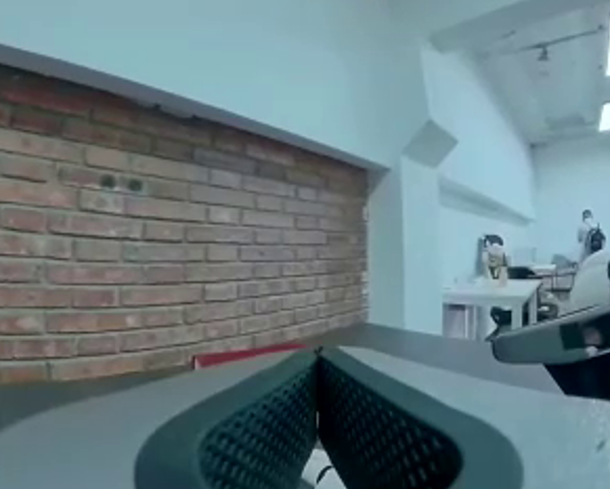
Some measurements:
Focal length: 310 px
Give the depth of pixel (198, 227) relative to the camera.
94.3 cm.

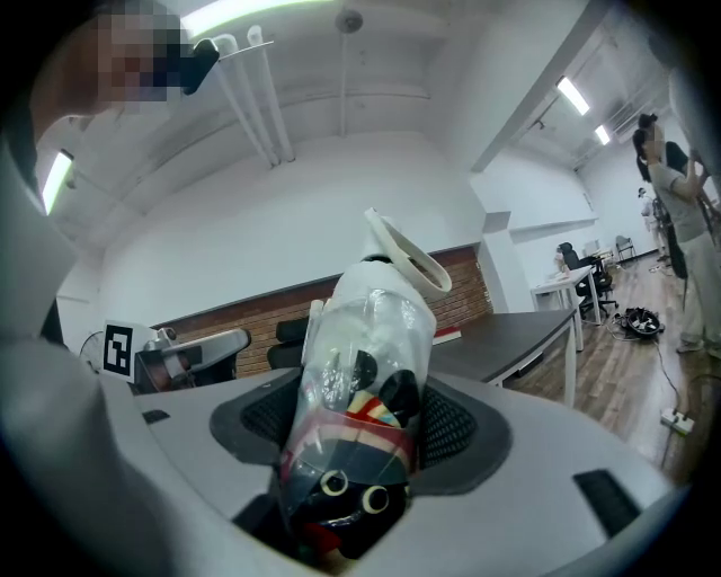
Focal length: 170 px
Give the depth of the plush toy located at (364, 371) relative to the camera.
7.7 cm.

